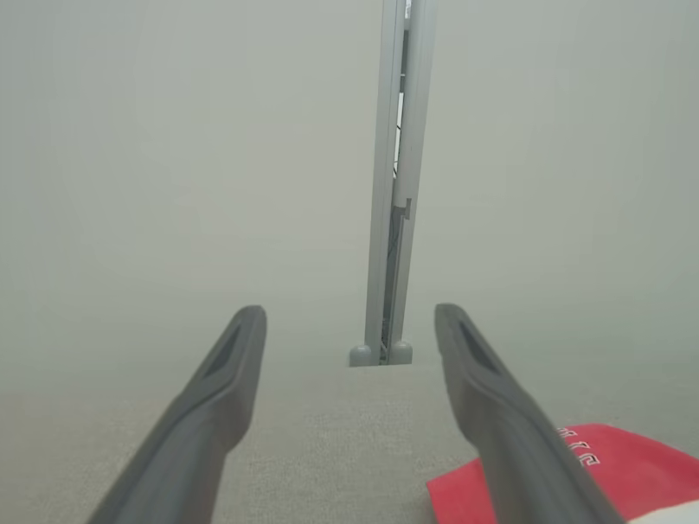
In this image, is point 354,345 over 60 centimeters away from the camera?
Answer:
yes
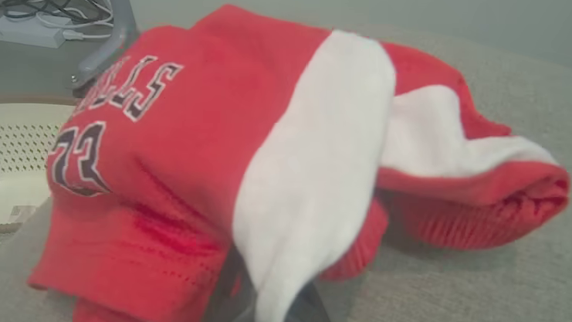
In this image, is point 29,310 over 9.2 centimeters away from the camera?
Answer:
yes
